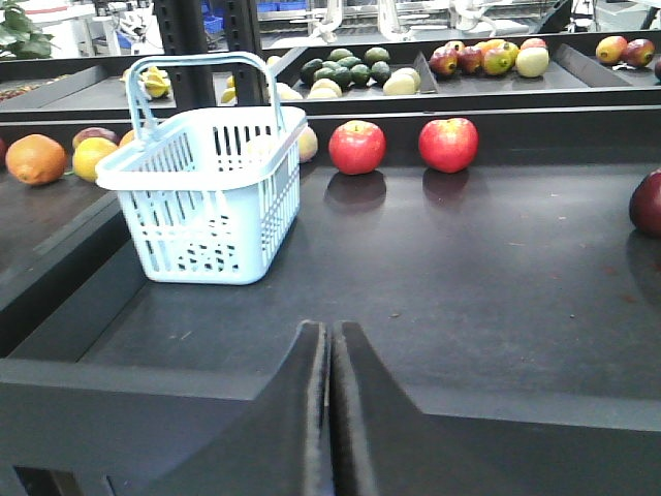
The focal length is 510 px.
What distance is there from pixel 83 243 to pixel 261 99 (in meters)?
0.566

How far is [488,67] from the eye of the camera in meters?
1.472

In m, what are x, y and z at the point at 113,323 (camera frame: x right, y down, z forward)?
(-0.237, 0.102, 0.570)

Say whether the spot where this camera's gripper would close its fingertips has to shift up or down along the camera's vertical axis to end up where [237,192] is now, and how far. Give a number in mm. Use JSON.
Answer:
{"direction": "up", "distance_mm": 72}

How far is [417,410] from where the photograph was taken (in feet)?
0.262

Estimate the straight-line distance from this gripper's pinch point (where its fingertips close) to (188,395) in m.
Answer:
0.283

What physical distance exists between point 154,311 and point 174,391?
0.226m

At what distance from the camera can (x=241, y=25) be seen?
0.972 metres

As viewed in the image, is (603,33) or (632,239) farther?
(603,33)

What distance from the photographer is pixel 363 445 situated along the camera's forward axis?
7.0 cm

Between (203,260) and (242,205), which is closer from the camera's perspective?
(242,205)

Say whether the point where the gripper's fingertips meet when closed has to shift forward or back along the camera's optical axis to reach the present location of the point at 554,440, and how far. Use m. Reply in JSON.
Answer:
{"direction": "forward", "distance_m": 0.210}

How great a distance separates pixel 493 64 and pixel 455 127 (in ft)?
2.371

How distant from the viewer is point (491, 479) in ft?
0.205

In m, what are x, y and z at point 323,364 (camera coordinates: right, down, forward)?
(-0.001, 0.025, 0.097)

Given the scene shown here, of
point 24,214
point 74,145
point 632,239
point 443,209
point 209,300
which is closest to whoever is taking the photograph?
point 209,300

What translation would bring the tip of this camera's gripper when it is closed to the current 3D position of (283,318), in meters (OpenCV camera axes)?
(-0.048, 0.064, 0.433)

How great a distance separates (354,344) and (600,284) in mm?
552

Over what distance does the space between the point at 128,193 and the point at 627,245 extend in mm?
597

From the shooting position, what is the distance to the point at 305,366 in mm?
93

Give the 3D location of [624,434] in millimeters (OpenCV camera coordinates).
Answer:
(184, 125, 319)

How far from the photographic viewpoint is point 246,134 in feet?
2.611

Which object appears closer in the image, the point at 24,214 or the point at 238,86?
the point at 24,214

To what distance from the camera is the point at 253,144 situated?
2.572 ft

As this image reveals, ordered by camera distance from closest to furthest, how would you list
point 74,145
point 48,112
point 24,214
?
1. point 24,214
2. point 74,145
3. point 48,112

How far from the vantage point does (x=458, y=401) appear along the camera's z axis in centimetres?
34.8

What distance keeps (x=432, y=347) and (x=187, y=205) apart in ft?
0.986
